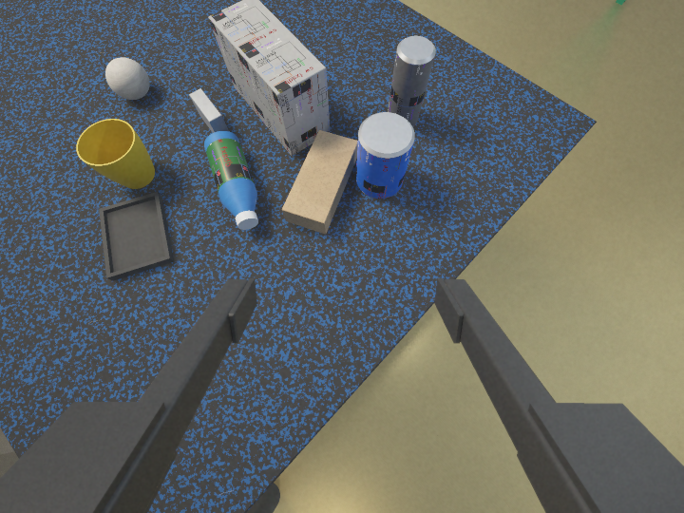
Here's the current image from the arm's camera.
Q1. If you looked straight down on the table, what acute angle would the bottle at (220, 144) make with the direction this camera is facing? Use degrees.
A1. 20 degrees

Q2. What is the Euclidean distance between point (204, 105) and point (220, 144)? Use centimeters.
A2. 8.8cm

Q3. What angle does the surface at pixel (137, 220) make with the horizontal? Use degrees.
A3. 0 degrees

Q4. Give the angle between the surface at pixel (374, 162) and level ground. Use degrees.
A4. 90 degrees

